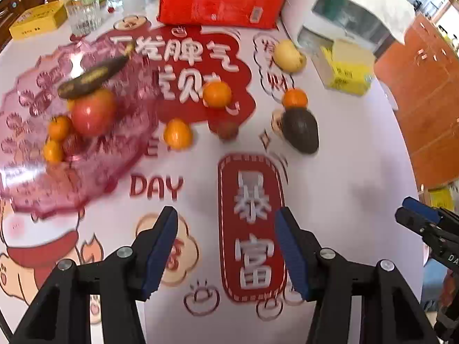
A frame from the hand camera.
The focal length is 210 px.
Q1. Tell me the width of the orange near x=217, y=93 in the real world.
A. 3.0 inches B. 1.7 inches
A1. B

